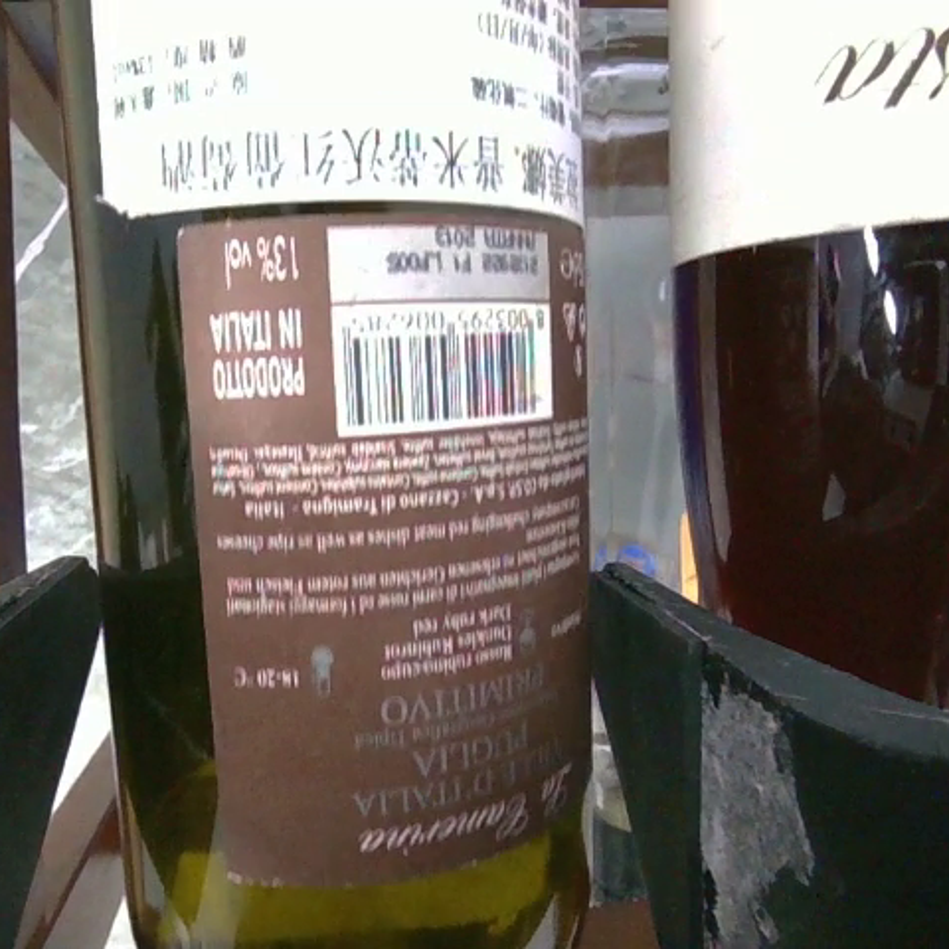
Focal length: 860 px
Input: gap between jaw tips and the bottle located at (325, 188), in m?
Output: roughly 0.074 m
